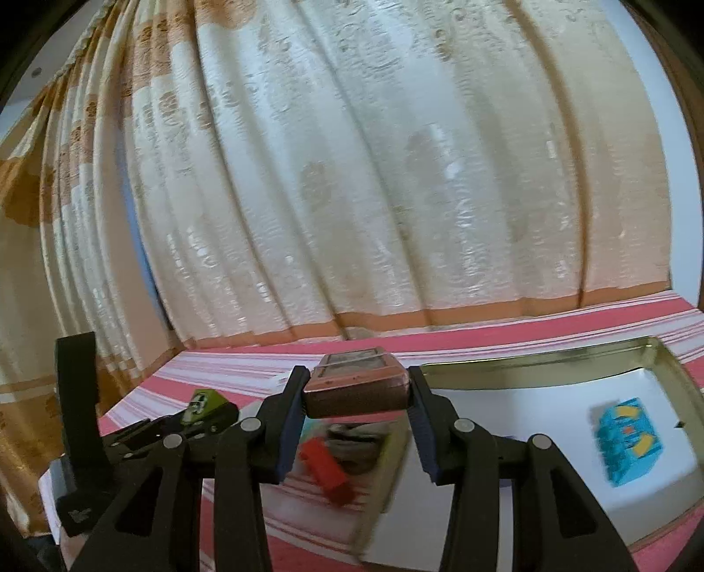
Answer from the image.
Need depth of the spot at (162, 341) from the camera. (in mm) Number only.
589
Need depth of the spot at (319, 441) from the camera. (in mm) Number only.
221
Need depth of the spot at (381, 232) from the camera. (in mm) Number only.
373
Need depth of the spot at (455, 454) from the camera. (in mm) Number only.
66
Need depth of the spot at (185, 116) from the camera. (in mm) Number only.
342
